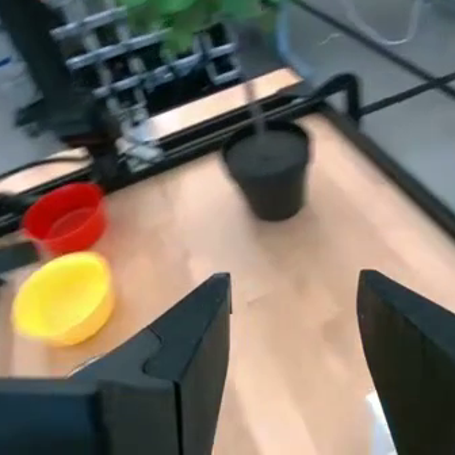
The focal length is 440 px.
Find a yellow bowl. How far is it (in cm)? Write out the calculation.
Pixel: (64, 301)
Endpoints: (15, 298), (113, 298)
Size in pixels = 113 - 15 = 98 px
True size ≈ 12.4 cm
Distance from the camera = focal length × true size / size in pixels = 440 × 12.4 / 98 = 55.7 cm
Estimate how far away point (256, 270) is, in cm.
54.5
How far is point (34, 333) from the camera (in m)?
0.503
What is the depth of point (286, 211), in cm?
58.0
